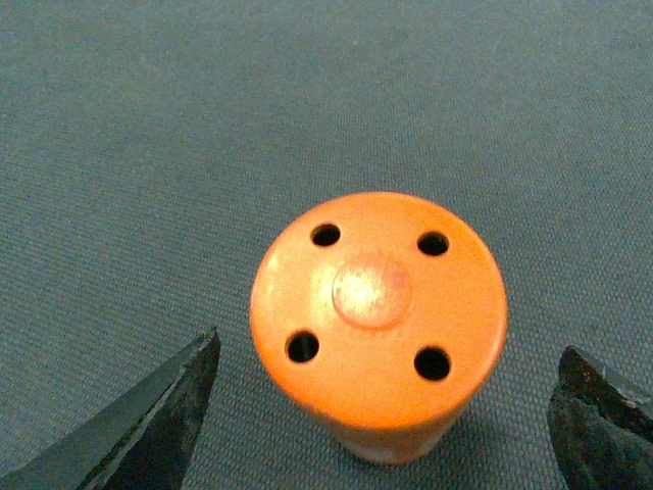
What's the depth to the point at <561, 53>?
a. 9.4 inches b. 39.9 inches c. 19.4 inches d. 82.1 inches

a

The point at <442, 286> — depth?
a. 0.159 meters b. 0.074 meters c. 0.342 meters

b

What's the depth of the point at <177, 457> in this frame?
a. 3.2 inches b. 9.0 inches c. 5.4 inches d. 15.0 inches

a

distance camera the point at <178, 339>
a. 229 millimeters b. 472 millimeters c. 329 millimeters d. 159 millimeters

d

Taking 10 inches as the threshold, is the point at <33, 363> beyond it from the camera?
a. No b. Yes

a

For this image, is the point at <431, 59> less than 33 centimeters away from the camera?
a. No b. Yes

b

